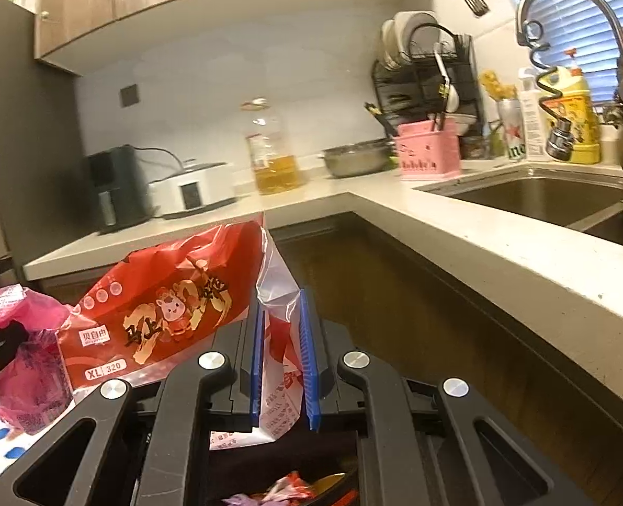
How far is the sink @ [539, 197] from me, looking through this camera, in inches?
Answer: 24.6 in, roughly.
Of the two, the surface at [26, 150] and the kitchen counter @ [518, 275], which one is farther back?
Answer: The surface at [26, 150] is deeper.
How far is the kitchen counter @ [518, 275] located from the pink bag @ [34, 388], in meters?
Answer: Around 0.335 m, point to point.
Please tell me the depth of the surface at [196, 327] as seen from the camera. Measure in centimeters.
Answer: Estimated at 15.6 cm.
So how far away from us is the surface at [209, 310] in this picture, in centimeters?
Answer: Its depth is about 15.6 cm.
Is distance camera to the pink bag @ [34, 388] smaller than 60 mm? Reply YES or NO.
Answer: NO
